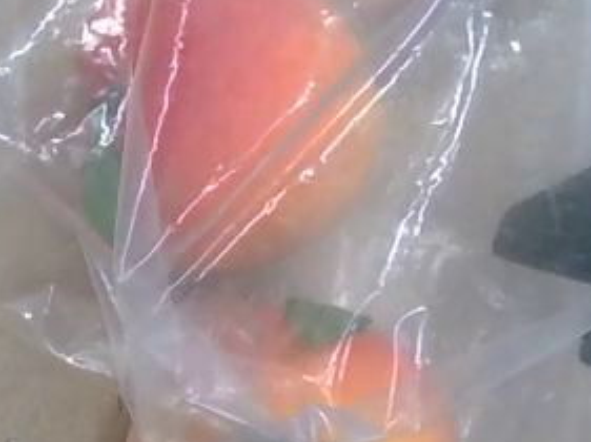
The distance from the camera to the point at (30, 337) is 19.4 cm.
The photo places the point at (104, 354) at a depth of 20.1 cm.
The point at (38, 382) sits 19.3 cm from the camera.
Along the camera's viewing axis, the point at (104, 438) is 19.9 cm out.
